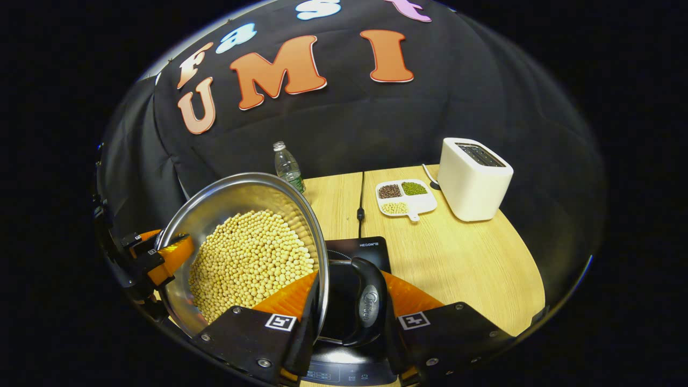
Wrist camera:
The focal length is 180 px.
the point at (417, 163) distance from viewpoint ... 659 mm
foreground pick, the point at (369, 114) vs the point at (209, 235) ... The point at (209, 235)
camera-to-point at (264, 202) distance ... 213 mm
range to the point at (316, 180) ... 646 mm
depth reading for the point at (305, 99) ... 493 mm
